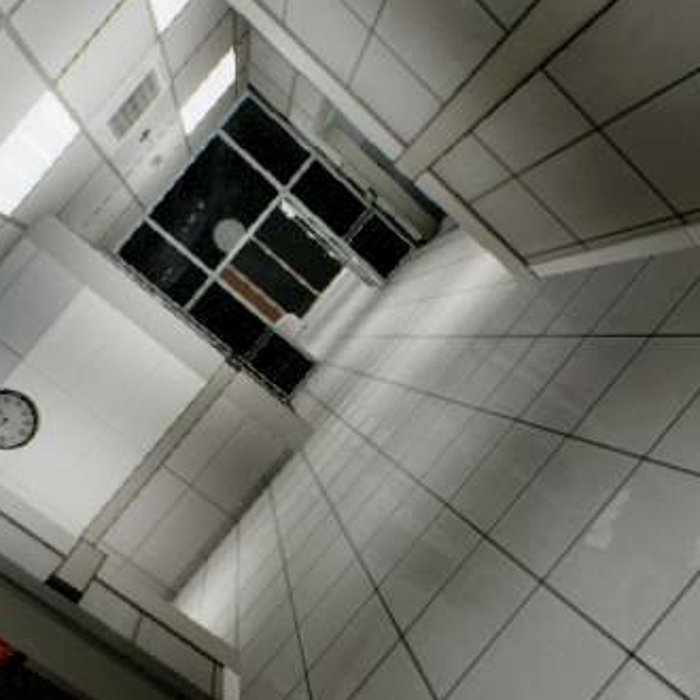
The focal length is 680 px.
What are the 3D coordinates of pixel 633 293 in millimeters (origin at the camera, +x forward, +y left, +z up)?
(3037, -1256, 229)

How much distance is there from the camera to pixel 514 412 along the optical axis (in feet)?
10.3

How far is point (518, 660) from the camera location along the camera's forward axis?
1.85 meters

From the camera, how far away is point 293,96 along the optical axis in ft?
29.8

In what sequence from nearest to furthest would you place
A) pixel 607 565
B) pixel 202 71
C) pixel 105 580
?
pixel 607 565 < pixel 105 580 < pixel 202 71

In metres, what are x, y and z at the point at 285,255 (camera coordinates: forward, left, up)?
(23.51, 2.15, 3.00)

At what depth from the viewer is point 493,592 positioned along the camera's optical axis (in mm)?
2202

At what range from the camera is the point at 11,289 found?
6.59 meters

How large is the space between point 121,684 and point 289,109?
8165 mm

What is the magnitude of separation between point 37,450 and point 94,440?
55 cm

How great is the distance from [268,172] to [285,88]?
4.66ft

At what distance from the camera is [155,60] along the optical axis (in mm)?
6305

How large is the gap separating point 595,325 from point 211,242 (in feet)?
25.5

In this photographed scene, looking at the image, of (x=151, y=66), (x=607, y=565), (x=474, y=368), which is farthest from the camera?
(x=151, y=66)

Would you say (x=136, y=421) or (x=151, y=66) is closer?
(x=151, y=66)

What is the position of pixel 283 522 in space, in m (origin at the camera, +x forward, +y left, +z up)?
(5.30, 0.53, -1.41)

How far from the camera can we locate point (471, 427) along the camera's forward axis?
11.3ft

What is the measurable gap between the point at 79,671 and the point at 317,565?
1430mm

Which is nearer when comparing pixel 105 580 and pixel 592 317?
pixel 592 317

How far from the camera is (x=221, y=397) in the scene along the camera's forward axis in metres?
6.90

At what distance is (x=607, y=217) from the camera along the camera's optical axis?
324 centimetres

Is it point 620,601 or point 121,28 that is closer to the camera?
point 620,601

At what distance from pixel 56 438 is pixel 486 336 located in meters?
4.49
